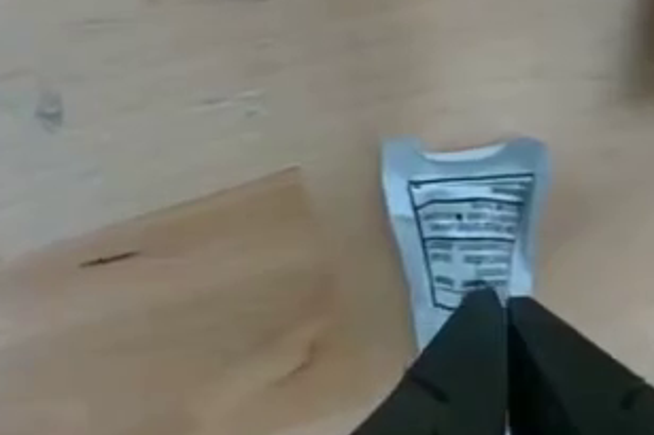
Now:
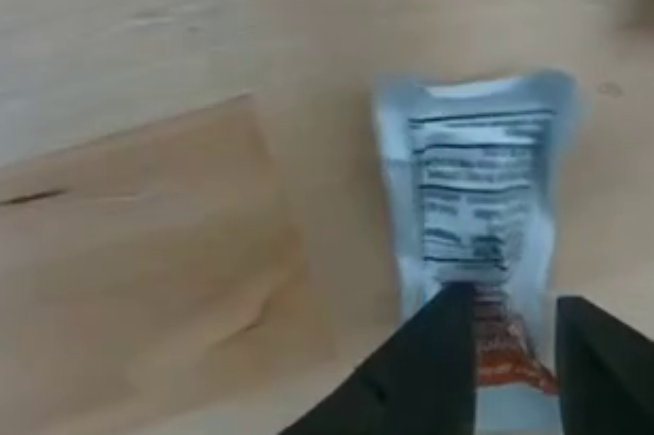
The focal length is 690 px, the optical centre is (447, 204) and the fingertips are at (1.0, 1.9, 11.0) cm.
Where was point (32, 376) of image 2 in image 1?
[106, 417]
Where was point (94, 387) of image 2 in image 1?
[159, 424]
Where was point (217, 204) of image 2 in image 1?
[266, 263]
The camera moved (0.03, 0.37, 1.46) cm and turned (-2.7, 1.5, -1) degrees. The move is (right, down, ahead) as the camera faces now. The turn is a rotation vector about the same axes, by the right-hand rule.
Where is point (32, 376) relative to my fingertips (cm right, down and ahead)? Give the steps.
Same point in image 1: (106, 417)
Lens distortion: small
With the camera's turn undone = (106, 417) rotated by (2.7, -1.5, 1) degrees = (85, 378)
Shift in x = 85 − 32 = 53 px
Pixels from centre = 85 − 447 = -362 px
Depth = (focal length × move right − pixels from centre × move ahead) ÷ shift = (690 × 0.03 − (-362) × 1.46) ÷ 53 = (20.7 − (-528.52)) ÷ 53 = 549.22 ÷ 53 = 10.4 cm
Right of the camera = (x − centre x) × depth ÷ focal length = (32 − 447) × 10.4 ÷ 690 = -6.3 cm
Down from the camera = (y − centre y) × depth ÷ focal length = (376 − 204) × 10.4 ÷ 690 = 2.6 cm
Offset = (right, down, depth) − fingertips = (-6.3, 2.6, 10.4) − (1.0, 1.9, 11.0) = (-7.3, 0.7, -0.6) cm
Would closing now pinch that exact spot? no
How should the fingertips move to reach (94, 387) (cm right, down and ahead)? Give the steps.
Same point in image 1: (159, 424)
Lens distortion: small
With the camera's turn undone = (159, 424) rotated by (2.7, -1.5, 1) degrees = (138, 386)
Shift in x = 138 − 94 = 44 px
Pixels from centre = 138 − 447 = -309 px
Depth = (focal length × move right − pixels from centre × move ahead) ÷ shift = (690 × 0.03 − (-309) × 1.46) ÷ 44 = (20.7 − (-451.14)) ÷ 44 = 471.84 ÷ 44 = 10.7 cm
Right of the camera = (x − centre x) × depth ÷ focal length = (94 − 447) × 10.7 ÷ 690 = -5.5 cm
Down from the camera = (y − centre y) × depth ÷ focal length = (387 − 204) × 10.7 ÷ 690 = 2.8 cm
Offset = (right, down, depth) − fingertips = (-5.5, 2.8, 10.7) − (1.0, 1.9, 11.0) = (-6.5, 0.9, -0.3) cm
Would closing now pinch that exact spot? no
